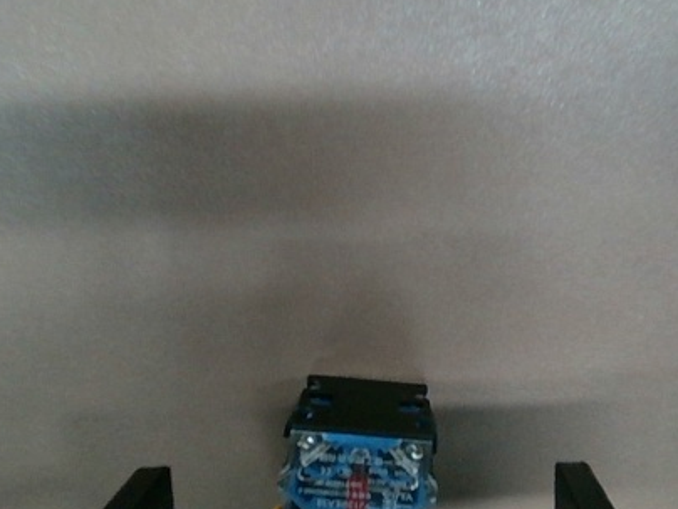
Of the point at (450,427) and the button seen at (356,494), the more distant from the viewpoint is the point at (450,427).
With the point at (556,185) set to zero depth, the point at (230,503) sits at 3.0cm.
The depth at the point at (438,31) is 14.2cm.
The camera is separated from the point at (114,165) by 15.6cm.
Along the camera's viewing axis, the point at (220,474) is 17.6cm out.
The range from the camera to the point at (318,385) is 16.1cm.
